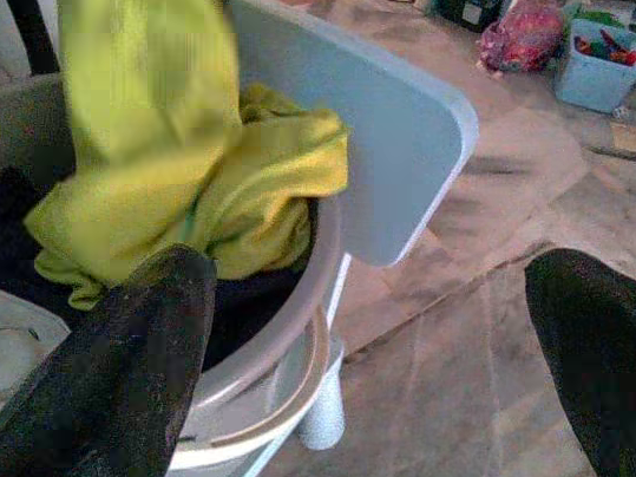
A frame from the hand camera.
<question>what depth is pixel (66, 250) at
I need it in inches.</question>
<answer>around 11.9 inches</answer>
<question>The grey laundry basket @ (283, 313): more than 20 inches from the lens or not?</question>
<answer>no</answer>
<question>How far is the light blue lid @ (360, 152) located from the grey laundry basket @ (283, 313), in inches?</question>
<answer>around 6.9 inches</answer>
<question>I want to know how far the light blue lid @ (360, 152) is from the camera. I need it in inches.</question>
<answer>around 15.1 inches</answer>
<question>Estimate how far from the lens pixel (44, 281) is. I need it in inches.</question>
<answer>around 12.5 inches</answer>
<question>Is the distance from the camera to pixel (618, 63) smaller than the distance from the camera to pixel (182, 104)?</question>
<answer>no</answer>
